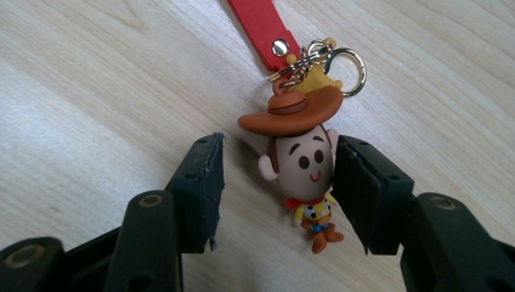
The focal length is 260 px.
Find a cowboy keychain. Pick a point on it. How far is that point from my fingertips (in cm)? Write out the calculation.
Where the fingertips would meet: at (277, 166), depth ~ 11.2 cm
Cowboy keychain: at (305, 102), depth ~ 9.2 cm
Ahead = object depth - fingertip depth = 9.2 - 11.2 = -2.0 cm
Right of the fingertips ~ 0.8 cm
Down from the fingertips ~ -2.4 cm
Straight-line distance = sqrt(ahead**2 + right**2 + down**2) = sqrt((-2.0)**2 + 0.8**2 + (-2.4)**2) = 3.2 cm
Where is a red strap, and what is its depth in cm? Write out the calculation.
Position in the image: (256, 13)
Opposite edges: (249, 37), (281, 19)
Size in pixels = sqrt((281 - 249)**2 + (37 - 19)**2) = 37 px
True size ~ 1.6 cm
Depth = focal length * true size / size in pixels = 260 * 1.6 / 37 = 11.2 cm
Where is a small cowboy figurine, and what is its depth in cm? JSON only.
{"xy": [295, 163], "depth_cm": 8.8}
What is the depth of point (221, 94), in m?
0.116
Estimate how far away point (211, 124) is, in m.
0.116
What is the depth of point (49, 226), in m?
0.103
